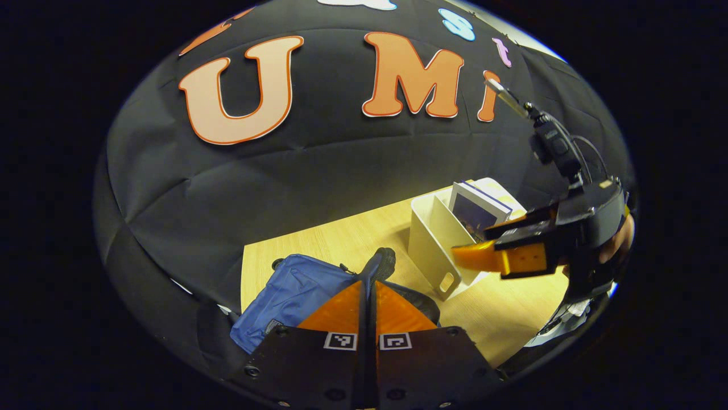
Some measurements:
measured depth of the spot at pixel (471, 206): 14.7 in.
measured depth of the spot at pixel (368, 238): 23.6 in.
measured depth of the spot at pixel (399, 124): 18.6 in.
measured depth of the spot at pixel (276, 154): 16.6 in.
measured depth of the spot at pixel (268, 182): 18.5 in.
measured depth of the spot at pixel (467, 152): 26.2 in.
